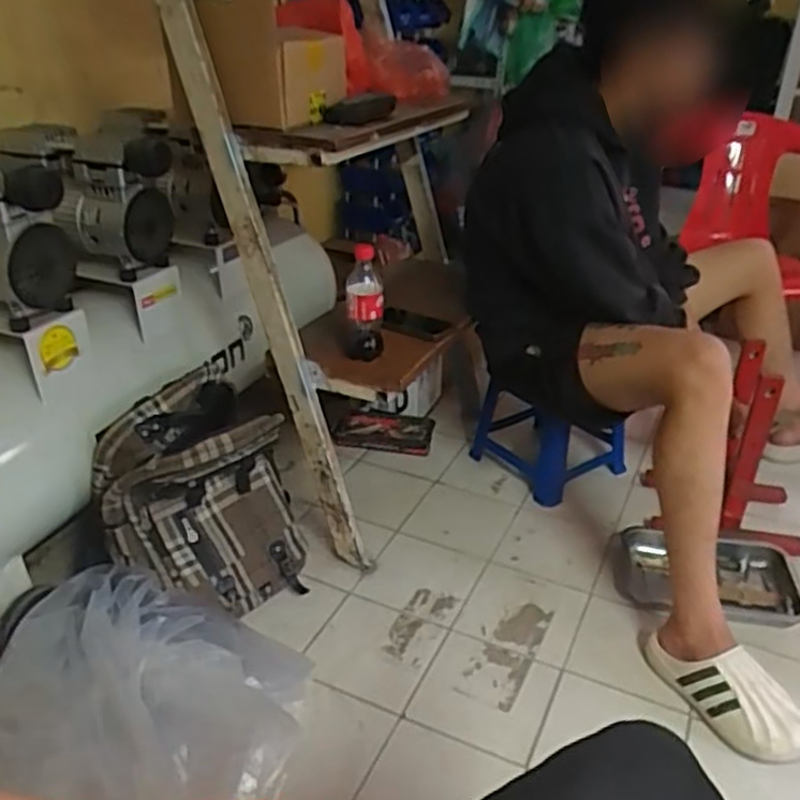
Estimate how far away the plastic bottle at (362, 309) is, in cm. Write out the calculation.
Edge pixels: (364, 242), (365, 361)
True span ≈ 19.8 cm
Span in pixels = √((365 − 364)² + (361 − 242)²) = 119 px
Focal length ≈ 760 px
Depth = focal length × true span ÷ span in pixels = 760 × 19.8 ÷ 119 = 126.5 cm
